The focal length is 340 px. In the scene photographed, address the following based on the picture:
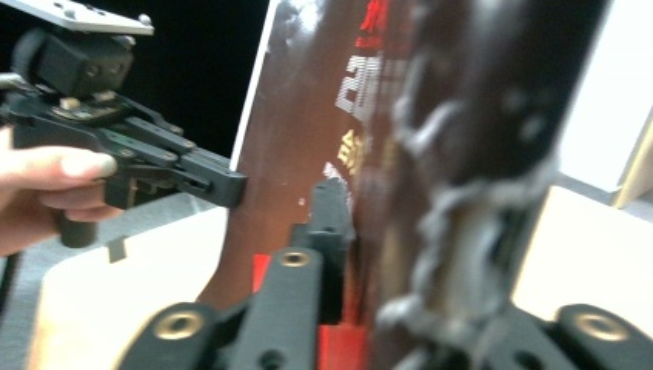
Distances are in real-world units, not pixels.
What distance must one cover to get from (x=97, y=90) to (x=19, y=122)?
0.039m

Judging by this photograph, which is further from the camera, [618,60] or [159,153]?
[618,60]

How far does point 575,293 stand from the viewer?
0.297 metres

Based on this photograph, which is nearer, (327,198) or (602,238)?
(327,198)

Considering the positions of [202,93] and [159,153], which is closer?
[159,153]

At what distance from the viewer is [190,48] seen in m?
1.122

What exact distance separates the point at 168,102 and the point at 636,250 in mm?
1249

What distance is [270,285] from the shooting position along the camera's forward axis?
2.60 inches

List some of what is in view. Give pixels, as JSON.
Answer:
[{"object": "blurred magazine", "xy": [308, 116]}]

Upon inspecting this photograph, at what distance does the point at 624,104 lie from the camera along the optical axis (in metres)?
1.158

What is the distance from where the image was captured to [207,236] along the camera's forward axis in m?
0.415

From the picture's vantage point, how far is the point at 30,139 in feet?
0.552

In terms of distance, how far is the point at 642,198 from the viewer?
52.06 inches

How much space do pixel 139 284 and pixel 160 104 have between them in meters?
0.967

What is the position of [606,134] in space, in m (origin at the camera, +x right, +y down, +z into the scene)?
(1.049, -0.189, 1.234)

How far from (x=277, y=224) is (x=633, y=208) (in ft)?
5.344

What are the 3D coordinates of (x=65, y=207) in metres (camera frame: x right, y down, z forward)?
(-0.147, 0.012, 0.188)

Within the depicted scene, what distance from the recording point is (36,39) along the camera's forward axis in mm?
160
